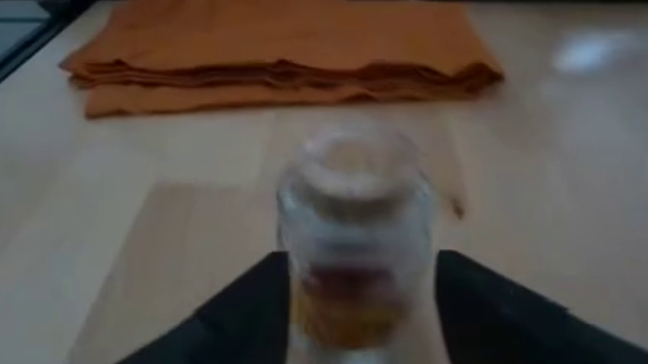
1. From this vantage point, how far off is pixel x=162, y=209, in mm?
190
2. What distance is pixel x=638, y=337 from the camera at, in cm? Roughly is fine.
14
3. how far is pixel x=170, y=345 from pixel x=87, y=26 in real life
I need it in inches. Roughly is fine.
14
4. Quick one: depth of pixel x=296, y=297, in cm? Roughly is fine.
13
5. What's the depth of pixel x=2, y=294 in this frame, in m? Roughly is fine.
0.16
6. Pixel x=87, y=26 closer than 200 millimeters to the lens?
no
